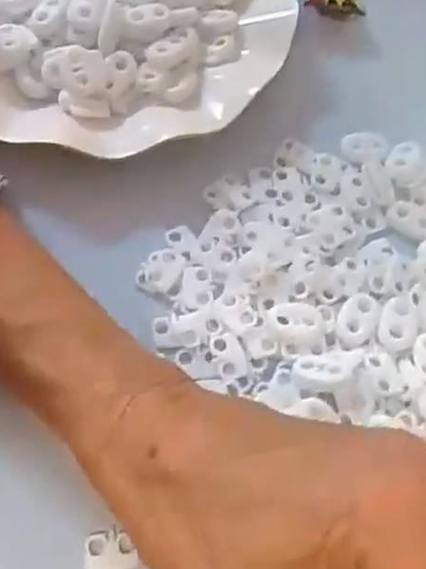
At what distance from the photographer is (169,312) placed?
292 mm

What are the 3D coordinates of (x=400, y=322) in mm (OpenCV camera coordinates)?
(74, 14, 293)

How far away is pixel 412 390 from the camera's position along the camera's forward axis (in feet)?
0.931

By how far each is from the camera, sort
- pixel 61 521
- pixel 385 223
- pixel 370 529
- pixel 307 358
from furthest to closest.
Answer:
pixel 385 223, pixel 307 358, pixel 61 521, pixel 370 529

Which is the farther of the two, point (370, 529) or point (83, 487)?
point (83, 487)

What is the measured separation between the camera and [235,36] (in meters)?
0.335

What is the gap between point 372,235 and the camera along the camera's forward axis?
31.8 centimetres

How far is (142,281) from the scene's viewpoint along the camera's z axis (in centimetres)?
29.6

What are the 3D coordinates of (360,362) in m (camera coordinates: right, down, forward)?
(0.057, 0.029, 0.287)

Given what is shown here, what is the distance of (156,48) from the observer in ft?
1.027

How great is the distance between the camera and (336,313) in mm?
298

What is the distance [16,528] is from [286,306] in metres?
0.127

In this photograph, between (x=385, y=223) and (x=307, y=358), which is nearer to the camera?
(x=307, y=358)

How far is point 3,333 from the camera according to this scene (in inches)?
9.09

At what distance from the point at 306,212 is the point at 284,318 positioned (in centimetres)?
5.3

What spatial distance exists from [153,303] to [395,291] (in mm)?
100

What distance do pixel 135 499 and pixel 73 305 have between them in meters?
0.070

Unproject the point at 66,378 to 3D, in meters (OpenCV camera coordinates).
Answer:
(-0.044, 0.028, 0.222)

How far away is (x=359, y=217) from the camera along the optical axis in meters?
0.320

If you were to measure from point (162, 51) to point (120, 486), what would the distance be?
0.628ft

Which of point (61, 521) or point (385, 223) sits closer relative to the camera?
point (61, 521)

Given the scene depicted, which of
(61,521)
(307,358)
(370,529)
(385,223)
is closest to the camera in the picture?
(370,529)

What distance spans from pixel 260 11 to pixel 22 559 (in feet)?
0.838
